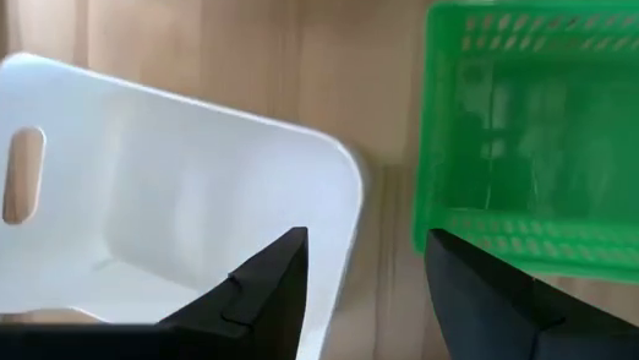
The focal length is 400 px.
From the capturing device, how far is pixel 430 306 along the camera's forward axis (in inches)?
9.39

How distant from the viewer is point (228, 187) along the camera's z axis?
26.5 cm

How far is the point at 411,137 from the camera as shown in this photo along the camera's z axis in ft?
0.756

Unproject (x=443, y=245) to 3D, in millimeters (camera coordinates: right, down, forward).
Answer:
(29, 15, 91)

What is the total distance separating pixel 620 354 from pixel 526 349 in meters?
0.019

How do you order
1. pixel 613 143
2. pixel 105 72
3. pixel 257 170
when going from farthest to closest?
pixel 105 72 > pixel 257 170 > pixel 613 143

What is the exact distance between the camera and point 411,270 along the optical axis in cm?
23.9

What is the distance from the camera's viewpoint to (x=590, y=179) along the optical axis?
206 millimetres

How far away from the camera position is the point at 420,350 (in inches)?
9.56

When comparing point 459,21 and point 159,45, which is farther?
point 159,45

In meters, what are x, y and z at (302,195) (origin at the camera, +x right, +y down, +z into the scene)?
(-0.010, 0.010, 0.252)

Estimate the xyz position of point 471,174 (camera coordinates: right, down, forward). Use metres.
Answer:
(0.087, -0.003, 0.222)

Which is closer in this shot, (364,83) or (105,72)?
(364,83)

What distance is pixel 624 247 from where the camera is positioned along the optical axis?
182 millimetres

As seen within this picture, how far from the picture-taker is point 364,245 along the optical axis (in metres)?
0.245

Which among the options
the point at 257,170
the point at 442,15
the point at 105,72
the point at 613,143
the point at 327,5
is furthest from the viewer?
the point at 105,72

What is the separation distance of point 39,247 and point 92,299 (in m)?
0.047

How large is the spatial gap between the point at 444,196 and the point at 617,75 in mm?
109

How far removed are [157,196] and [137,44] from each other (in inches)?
4.09

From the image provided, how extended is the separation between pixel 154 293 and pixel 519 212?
0.803ft

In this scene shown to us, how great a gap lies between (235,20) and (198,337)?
9.66 inches

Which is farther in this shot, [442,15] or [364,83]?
[364,83]

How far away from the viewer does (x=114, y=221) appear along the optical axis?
0.292 m
